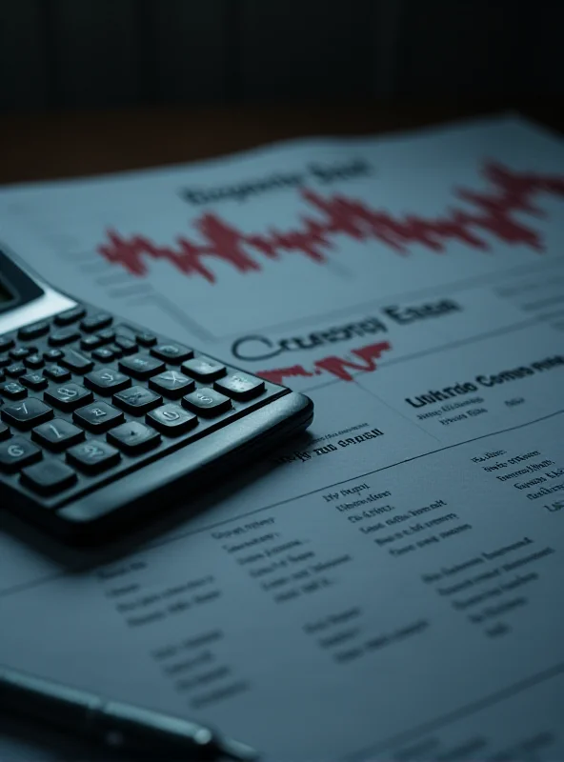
Query: Depth estimate for the calculator button at [49, 476], please. Measure in m. Roughly is fine.
Result: It's 0.36 meters away.
